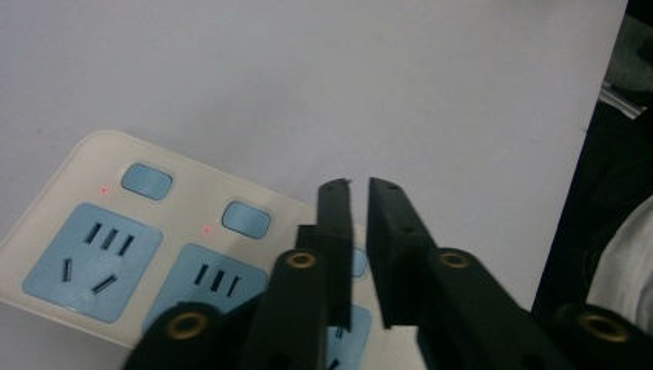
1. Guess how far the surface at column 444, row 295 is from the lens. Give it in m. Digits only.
0.061
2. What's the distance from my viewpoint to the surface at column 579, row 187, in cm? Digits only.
30.0
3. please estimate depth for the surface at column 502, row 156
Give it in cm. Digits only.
20.3
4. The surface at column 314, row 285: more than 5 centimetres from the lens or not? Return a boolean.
true
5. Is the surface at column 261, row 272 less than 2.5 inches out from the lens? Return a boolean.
false
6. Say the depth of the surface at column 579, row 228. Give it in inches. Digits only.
11.3
